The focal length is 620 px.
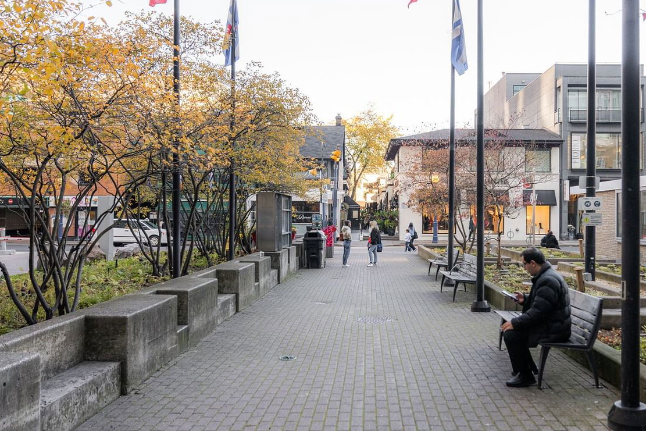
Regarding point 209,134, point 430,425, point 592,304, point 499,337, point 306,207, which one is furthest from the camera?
point 306,207

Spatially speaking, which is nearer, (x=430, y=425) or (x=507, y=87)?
(x=430, y=425)

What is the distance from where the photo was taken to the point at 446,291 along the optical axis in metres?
15.2

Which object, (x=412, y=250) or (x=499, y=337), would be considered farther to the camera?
(x=412, y=250)

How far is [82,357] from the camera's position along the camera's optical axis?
6.26 metres

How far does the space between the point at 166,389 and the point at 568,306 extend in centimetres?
432

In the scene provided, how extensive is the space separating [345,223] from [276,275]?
8.50 meters

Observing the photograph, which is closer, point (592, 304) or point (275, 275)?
point (592, 304)

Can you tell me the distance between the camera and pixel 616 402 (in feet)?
16.7

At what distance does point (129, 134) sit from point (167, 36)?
6.11 meters

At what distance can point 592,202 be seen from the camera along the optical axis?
39.5ft

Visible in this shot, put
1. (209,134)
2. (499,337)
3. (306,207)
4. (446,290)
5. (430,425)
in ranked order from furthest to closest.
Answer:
(306,207), (446,290), (209,134), (499,337), (430,425)

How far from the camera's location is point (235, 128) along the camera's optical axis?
14.7 metres

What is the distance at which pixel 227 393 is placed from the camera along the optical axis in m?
6.36

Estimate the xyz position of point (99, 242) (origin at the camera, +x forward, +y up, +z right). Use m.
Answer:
(23.56, -0.98, -8.18)

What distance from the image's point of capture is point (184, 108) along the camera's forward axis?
11.9 m

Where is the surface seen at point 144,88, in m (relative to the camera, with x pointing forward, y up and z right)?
(9.57, 1.94, -2.71)

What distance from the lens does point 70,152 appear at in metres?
8.17

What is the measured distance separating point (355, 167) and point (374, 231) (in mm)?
49240

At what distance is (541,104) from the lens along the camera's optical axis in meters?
49.3

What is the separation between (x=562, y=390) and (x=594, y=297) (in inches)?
39.9

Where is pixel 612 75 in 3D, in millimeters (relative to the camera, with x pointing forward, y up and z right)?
(44584, 10589, 21899)

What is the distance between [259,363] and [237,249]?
14.0 metres
